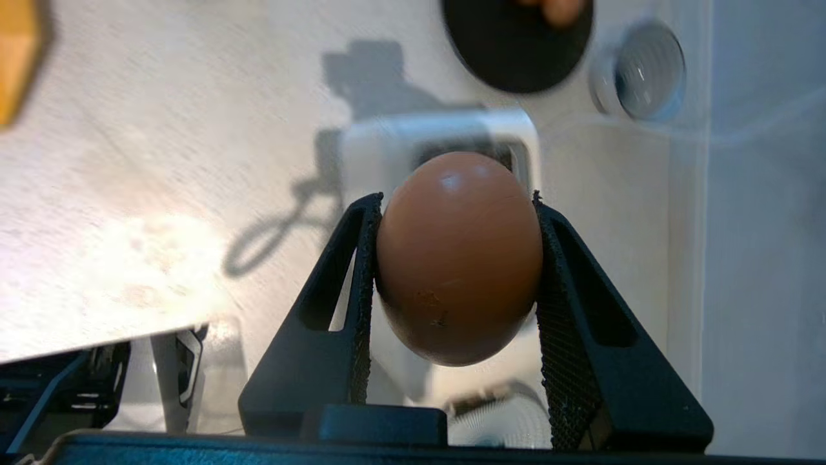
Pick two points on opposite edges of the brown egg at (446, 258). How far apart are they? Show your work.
Real size ≈ 3.9 cm
Opposite edges: (377, 258), (541, 258)
Size in the image = 541 - 377 = 164 px
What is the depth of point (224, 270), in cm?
38.4
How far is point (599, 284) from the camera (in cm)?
8.8
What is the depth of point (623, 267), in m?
0.561
